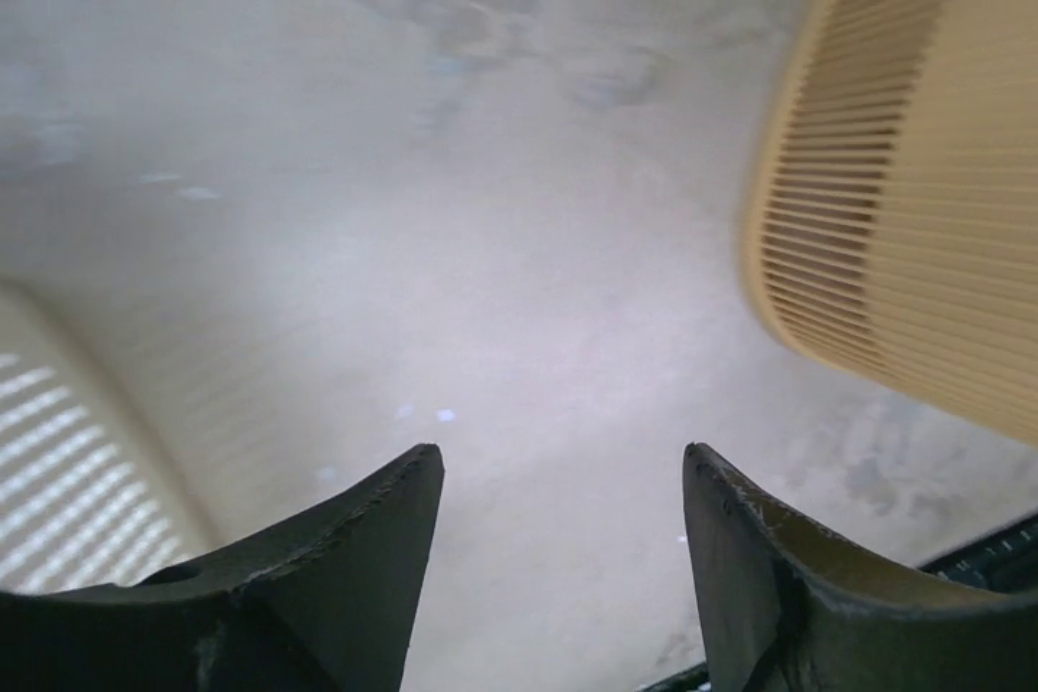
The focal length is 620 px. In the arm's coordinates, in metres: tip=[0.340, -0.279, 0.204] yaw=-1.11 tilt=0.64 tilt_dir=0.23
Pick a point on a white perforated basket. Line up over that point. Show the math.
White perforated basket: pixel (49, 462)
Going straight down, the gripper lands at: (521, 320)
Offset right in the image ≈ -0.188 m
Offset up in the image ≈ -0.041 m
Image right, in the arm's axes = (cos(yaw), sin(yaw)) = (cos(-1.11), sin(-1.11)) = (0.445, -0.896)
Image up, in the arm's axes = (-sin(yaw), cos(yaw)) = (0.896, 0.445)
Move = offset right × image right + offset up × image up = -0.188 × (0.445, -0.896) + (-0.041) × (0.896, 0.445) = (-0.120, 0.150) m
Goal = tip + move = (0.340, -0.279) + (-0.120, 0.150) = (0.220, -0.129) m
Distance to move = √((-0.120)² + 0.150²) = 0.192 m
Already lined up (within 0.02 m)? 0.192 ≥ 0.02, so no
